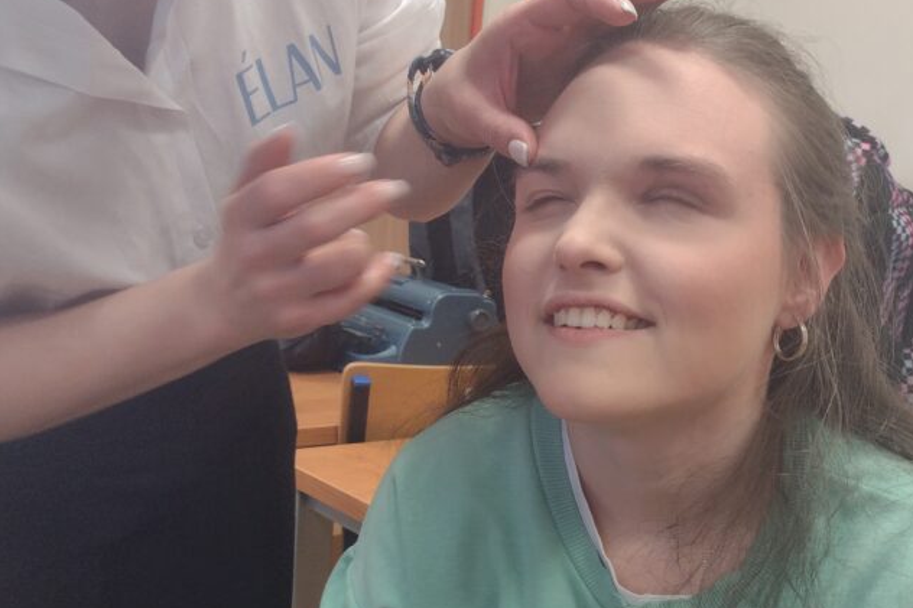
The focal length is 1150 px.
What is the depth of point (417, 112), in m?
0.581
